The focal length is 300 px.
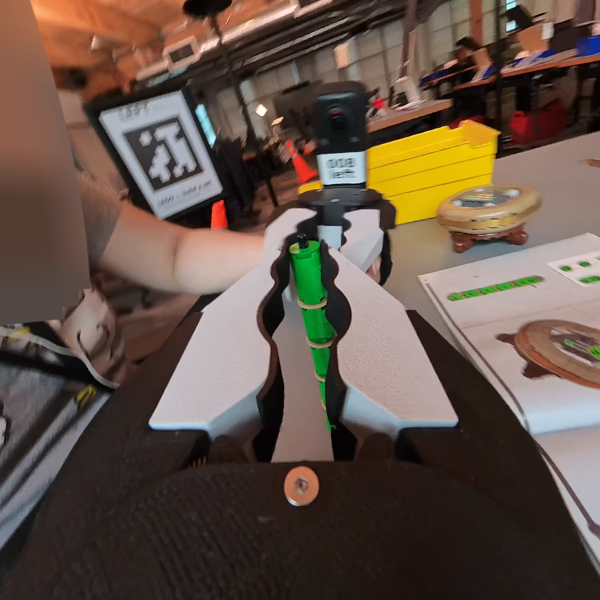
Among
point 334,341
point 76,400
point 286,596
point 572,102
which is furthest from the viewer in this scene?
point 572,102

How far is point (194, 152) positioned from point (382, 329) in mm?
876

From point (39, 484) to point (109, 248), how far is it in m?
0.250

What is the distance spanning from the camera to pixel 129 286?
2956 mm

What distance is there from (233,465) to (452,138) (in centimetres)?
66.2

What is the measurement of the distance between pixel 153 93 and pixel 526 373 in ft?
2.972

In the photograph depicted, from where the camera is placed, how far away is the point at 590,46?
1.819 meters

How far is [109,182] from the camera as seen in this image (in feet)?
12.489

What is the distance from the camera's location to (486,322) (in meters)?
0.242

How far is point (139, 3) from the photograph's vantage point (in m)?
4.463

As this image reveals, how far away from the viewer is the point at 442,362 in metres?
0.078

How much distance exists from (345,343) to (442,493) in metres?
0.040

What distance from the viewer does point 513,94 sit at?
465.5cm

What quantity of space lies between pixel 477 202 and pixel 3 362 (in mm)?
473

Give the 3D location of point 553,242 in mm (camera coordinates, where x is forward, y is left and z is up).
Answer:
(304, -269, 62)

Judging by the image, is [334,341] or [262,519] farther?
[334,341]

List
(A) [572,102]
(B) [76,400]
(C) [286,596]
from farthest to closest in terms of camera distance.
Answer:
(A) [572,102] > (B) [76,400] > (C) [286,596]

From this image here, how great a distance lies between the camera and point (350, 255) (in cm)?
16.4

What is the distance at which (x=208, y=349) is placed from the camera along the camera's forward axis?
8.4cm

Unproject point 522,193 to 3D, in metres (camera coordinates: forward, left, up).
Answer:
(0.303, -0.237, 0.115)

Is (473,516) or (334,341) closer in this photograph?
(473,516)

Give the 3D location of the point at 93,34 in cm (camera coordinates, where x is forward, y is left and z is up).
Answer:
(470.8, 344.0, 443.8)

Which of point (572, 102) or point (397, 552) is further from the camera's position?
point (572, 102)
